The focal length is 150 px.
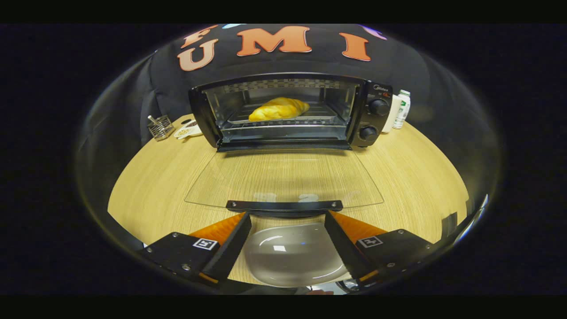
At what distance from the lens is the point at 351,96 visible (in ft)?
0.742

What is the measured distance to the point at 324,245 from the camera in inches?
6.16

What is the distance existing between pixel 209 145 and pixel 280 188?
10.26 inches

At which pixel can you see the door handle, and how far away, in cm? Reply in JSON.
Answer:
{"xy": [284, 205], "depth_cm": 17.0}

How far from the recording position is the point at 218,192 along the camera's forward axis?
0.799 feet

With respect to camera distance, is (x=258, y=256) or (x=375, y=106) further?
(x=375, y=106)

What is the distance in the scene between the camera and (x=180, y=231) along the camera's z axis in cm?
17.2

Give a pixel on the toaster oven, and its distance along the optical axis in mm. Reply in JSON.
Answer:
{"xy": [290, 110], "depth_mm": 256}

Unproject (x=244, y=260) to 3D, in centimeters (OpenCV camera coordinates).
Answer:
(-5.7, 14.6, 14.7)

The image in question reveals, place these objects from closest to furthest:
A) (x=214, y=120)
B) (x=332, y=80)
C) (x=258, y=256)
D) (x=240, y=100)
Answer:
(x=258, y=256), (x=332, y=80), (x=214, y=120), (x=240, y=100)

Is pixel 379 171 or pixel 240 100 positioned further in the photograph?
pixel 240 100

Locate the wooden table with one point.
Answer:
[421,177]

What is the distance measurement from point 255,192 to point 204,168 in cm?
15.0

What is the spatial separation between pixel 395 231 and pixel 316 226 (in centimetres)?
12.2

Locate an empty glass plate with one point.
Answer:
(294, 254)

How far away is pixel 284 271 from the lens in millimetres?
130

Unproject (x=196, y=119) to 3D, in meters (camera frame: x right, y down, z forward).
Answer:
(-0.189, -0.110, 0.245)

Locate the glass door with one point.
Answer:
[283,177]

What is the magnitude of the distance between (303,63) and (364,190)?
2.367 ft

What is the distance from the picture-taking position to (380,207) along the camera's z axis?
0.669 feet

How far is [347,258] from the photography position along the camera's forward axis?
78mm

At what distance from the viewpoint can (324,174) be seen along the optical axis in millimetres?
274
